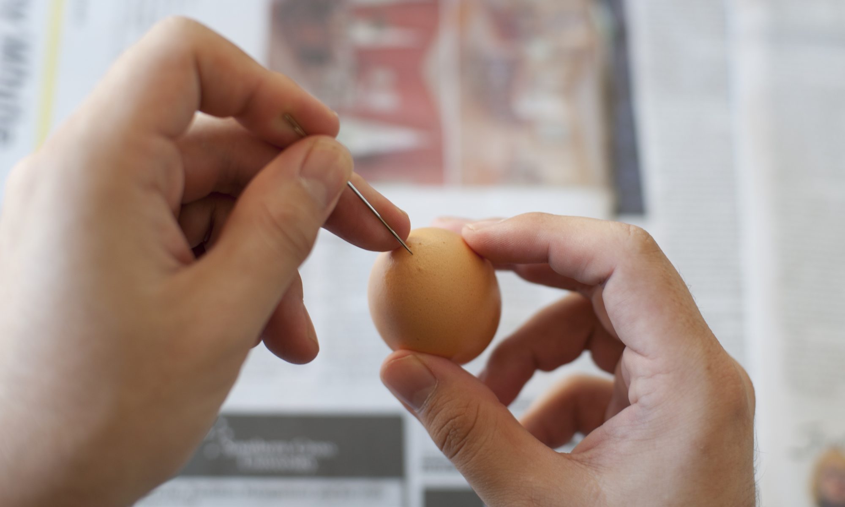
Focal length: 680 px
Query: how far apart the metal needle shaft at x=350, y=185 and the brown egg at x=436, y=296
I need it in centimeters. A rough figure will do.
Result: Roughly 5 cm
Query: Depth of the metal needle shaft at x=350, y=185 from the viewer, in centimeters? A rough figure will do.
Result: Roughly 20 cm
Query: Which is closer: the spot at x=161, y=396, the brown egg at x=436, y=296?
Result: The spot at x=161, y=396
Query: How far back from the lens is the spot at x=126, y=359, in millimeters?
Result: Roughly 154 mm
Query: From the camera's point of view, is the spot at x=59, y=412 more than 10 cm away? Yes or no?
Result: Yes
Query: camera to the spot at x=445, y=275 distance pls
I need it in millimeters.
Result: Roughly 222 mm
